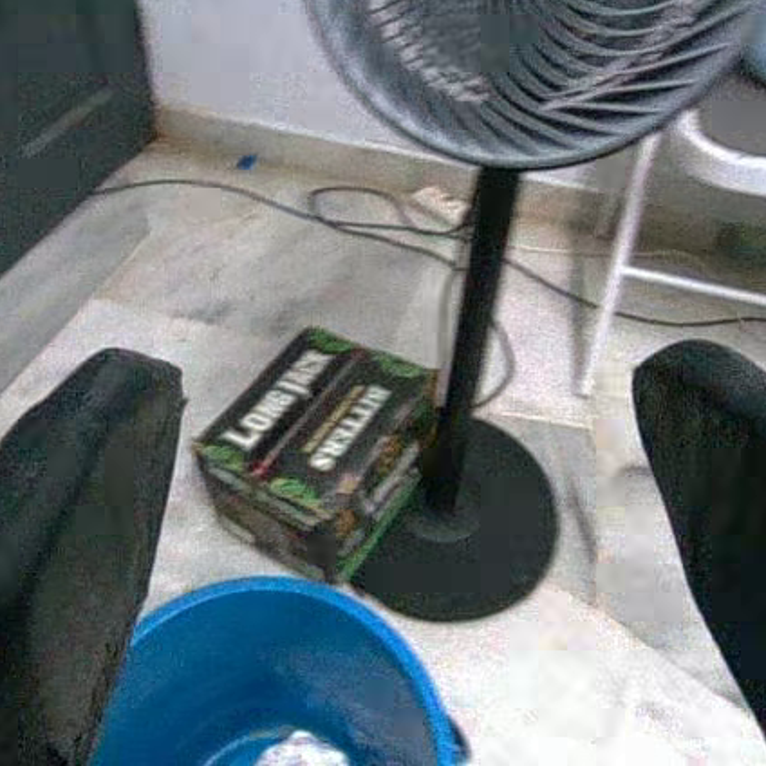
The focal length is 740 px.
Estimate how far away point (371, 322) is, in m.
1.094
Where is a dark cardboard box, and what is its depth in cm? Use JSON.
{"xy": [311, 457], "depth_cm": 74.3}
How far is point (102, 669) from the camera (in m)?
0.077
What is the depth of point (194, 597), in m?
0.541
